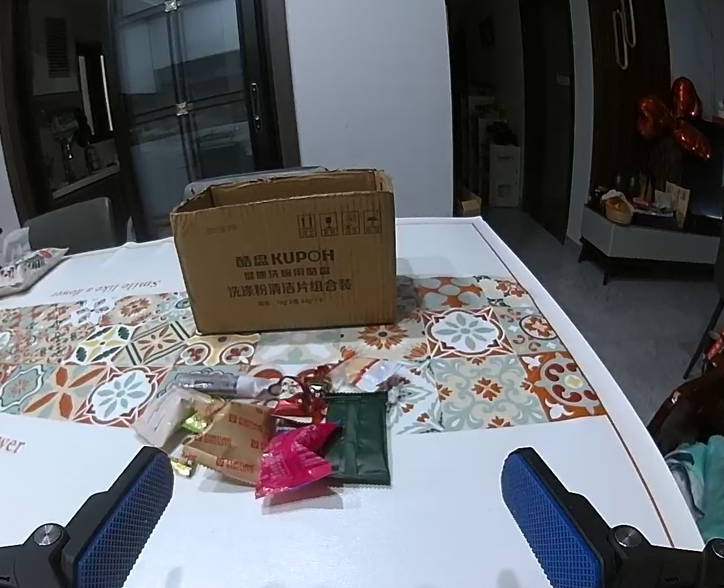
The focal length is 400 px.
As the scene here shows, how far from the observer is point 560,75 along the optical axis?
240.4cm

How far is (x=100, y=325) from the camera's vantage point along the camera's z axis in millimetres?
494

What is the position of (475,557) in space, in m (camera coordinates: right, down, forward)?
(0.074, 0.161, 0.204)

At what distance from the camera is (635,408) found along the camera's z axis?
1.221 meters

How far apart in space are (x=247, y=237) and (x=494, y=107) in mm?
3959

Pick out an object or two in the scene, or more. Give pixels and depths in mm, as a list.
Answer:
- dark green sachet (360, 434): 295 mm
- pink packet (294, 460): 245 mm

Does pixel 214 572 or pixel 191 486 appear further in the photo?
pixel 191 486

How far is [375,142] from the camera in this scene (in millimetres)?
1476

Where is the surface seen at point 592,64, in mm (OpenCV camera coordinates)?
(1443, -1457, 1895)

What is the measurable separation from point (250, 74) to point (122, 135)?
671 mm

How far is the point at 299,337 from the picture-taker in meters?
0.438

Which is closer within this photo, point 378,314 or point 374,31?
point 378,314

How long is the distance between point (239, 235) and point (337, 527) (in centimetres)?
28.8

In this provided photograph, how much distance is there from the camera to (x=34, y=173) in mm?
1581

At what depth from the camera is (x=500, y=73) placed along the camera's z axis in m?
3.349

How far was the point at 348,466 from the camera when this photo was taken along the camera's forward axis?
269 mm

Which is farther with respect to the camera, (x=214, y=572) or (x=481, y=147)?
(x=481, y=147)

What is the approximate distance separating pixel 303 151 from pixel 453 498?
57.28 inches
